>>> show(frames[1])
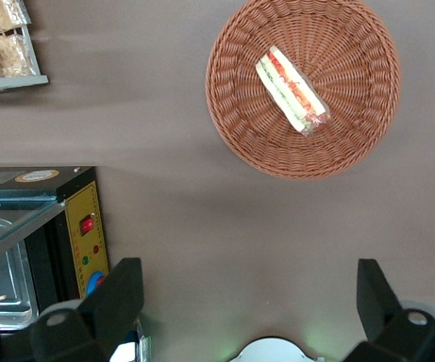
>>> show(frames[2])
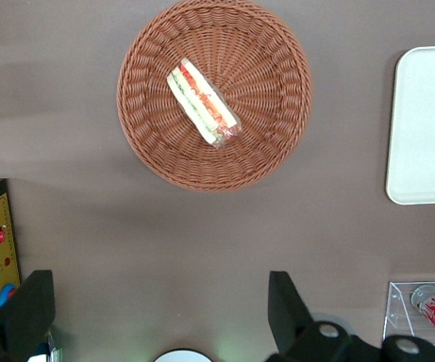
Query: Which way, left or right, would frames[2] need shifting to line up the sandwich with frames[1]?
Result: right
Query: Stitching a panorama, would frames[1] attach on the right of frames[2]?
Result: no
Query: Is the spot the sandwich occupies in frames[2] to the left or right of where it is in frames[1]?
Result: left
